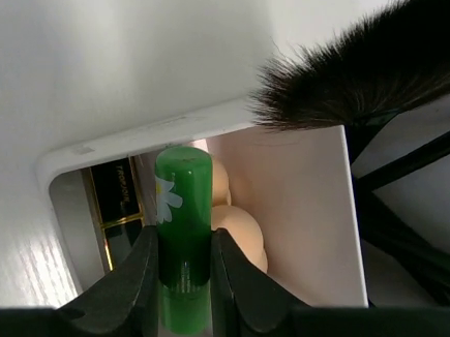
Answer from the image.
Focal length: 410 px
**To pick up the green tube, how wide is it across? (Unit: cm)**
1.7 centimetres.

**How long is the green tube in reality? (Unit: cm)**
6.2 centimetres.

